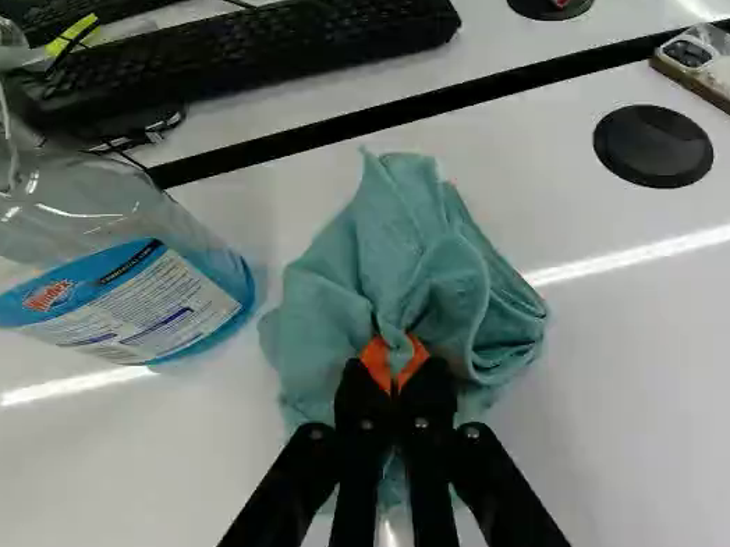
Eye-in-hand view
**Question:** What's the minimum gripper opening that fits around the black round cap (inches)? Tell me briefly.
**Answer:** Something like 3.6 inches.

**Question:** How far does the keyboard sit from the black round cap (inches)? Tell me briefly.
**Answer:** Just about 14.9 inches.

**Question:** How far does the camera sit from the keyboard (inches)? Tell me briefly.
**Answer:** I'd say 12.7 inches.

**Question:** checking depth order, the towel or the black round cap nearer the camera? Tell me briefly.
**Answer:** The towel is closest.

